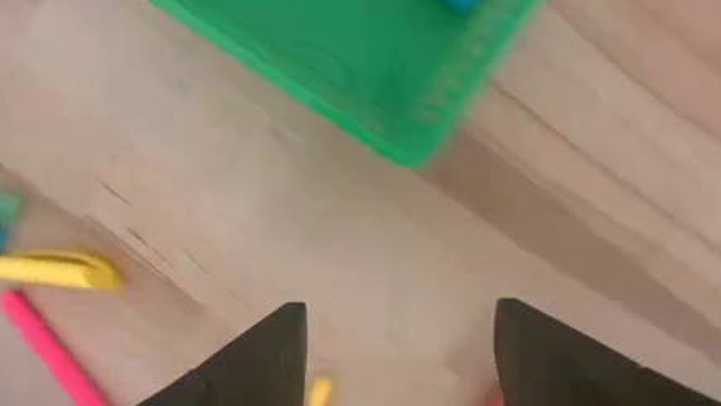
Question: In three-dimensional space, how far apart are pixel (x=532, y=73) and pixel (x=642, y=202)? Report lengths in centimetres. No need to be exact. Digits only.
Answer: 8

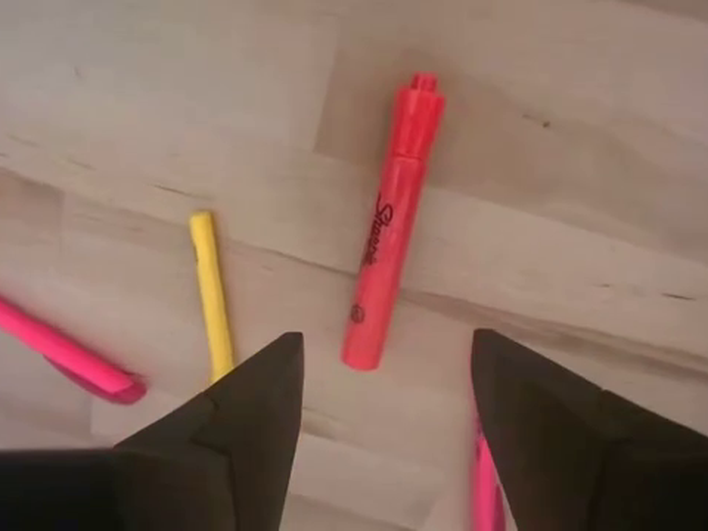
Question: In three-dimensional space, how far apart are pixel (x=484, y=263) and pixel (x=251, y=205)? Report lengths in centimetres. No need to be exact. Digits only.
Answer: 10

